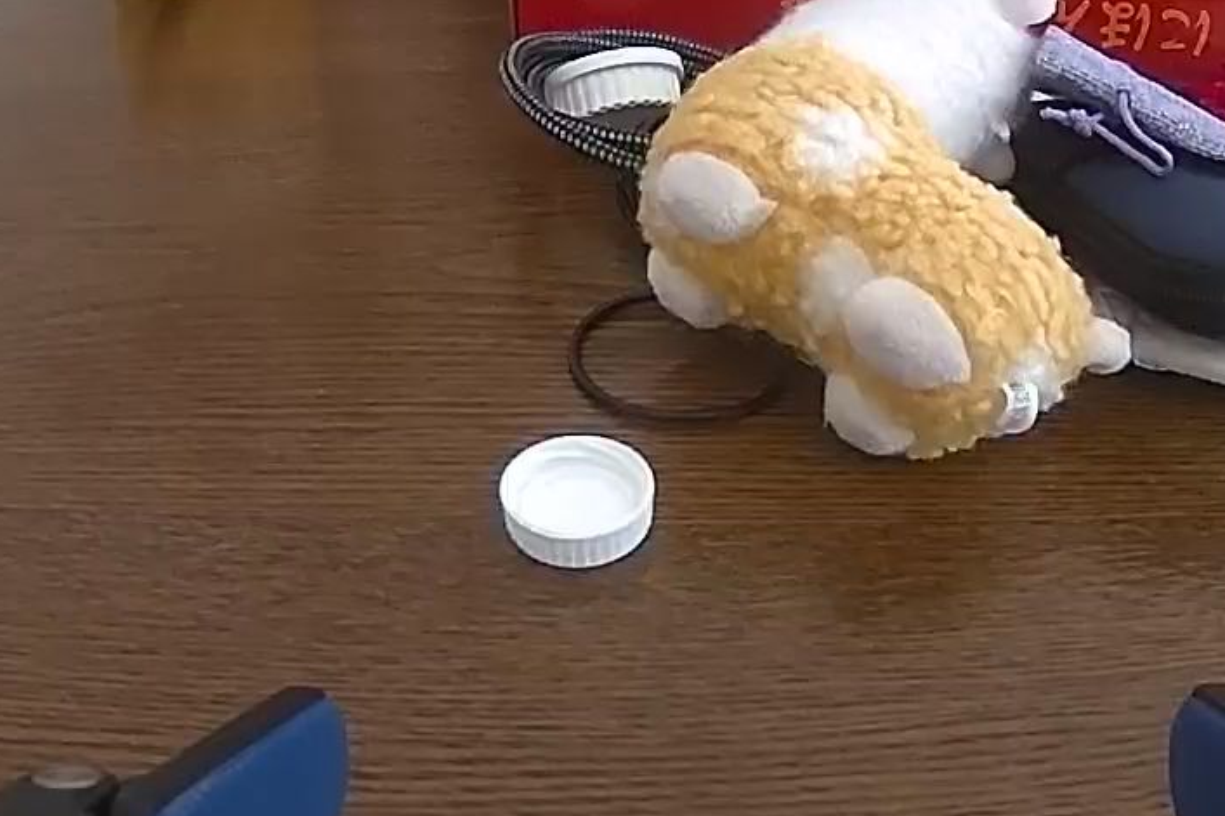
Disregarding distance from the camera, which is smaller: the dark pouch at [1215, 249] or the white bottle cap at [578, 492]? Format: JSON
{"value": "white bottle cap"}
What displacement of the dark pouch at [1215, 249], in camera-frame left/right, up/down and forward/back, would make it coincide with the white bottle cap at [578, 492]? Give it in cm. Count right and up and forward as positive. Format: JSON
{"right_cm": -13.3, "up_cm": -5.0, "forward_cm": -1.6}
